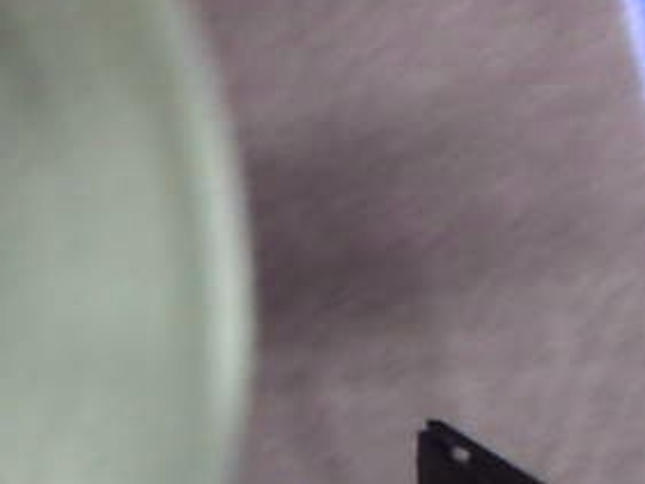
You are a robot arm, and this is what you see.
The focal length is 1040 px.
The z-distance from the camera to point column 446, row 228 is 278 mm.
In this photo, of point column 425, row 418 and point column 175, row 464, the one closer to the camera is point column 175, row 464.
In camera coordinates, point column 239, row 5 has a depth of 281 mm.
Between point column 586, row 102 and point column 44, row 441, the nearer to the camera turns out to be point column 44, row 441.
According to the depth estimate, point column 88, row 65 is 219 mm from the camera.
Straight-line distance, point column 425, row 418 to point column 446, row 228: 53 mm.
